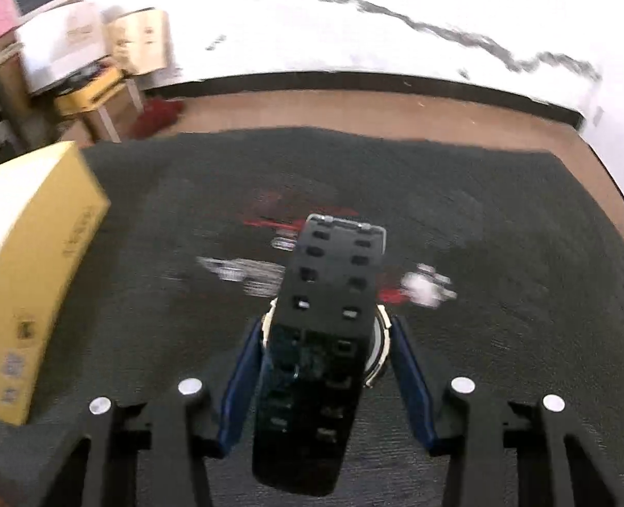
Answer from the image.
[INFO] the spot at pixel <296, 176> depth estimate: 346 mm
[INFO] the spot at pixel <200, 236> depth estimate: 305 mm
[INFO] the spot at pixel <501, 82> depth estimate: 1172 mm
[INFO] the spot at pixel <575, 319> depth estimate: 214 mm
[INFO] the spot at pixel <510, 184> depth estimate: 321 mm
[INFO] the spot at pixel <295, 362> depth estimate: 93 mm
